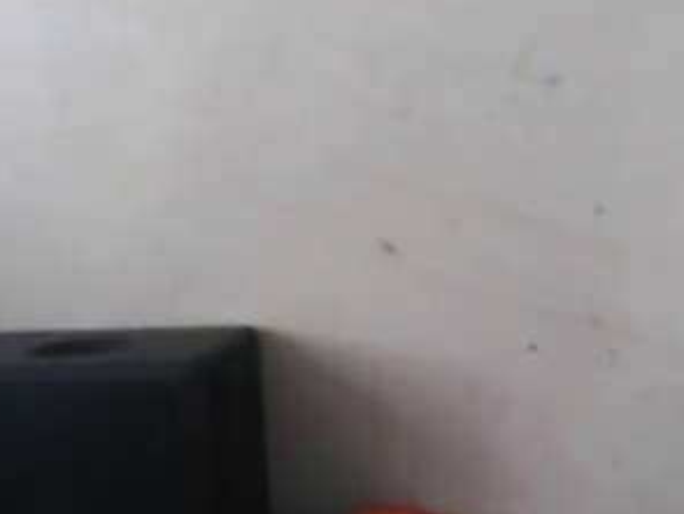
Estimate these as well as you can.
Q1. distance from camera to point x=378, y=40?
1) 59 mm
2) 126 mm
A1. 2

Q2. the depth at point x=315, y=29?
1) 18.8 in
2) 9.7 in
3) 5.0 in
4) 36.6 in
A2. 3

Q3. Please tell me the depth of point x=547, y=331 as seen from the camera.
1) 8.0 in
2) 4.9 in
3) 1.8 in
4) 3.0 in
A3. 2

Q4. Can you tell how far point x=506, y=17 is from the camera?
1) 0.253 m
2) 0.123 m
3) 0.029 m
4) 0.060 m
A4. 2

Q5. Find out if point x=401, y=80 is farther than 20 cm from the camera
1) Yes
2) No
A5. 2

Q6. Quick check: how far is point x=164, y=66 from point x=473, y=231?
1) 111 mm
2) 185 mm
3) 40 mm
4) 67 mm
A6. 3

